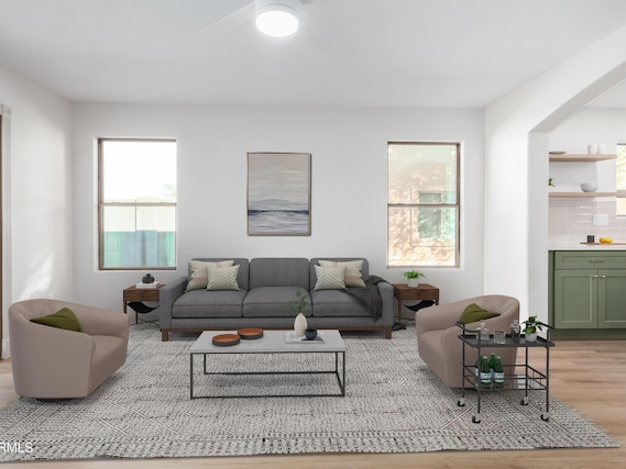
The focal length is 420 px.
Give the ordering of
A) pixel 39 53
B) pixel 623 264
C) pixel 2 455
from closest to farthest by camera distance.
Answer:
1. pixel 2 455
2. pixel 39 53
3. pixel 623 264

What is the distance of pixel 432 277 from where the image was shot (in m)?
5.89

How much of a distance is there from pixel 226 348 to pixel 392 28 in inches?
112

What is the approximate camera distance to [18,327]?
9.66ft

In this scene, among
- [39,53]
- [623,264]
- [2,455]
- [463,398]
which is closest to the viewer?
[2,455]

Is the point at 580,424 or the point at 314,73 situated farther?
the point at 314,73

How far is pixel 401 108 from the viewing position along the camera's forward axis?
19.2 ft

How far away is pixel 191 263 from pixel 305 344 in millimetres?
2627

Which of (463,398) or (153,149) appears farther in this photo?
(153,149)

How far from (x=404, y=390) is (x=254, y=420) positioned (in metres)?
1.22

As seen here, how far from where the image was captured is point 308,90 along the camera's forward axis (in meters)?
5.04

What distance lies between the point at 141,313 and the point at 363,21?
447cm

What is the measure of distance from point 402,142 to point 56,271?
191 inches

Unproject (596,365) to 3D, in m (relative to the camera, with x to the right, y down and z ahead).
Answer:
(2.68, 1.24, 4.01)

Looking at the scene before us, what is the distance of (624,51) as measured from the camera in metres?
3.43

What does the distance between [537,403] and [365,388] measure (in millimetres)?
1251

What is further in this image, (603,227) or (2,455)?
(603,227)

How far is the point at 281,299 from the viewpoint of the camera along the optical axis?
15.8 feet

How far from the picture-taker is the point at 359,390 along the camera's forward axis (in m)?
3.31

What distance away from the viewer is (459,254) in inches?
236

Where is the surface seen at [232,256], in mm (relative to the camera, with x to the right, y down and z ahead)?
(-1110, 303, 5759)

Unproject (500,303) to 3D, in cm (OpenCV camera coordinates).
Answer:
(156, 58, 353)

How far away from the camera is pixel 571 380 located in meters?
3.61
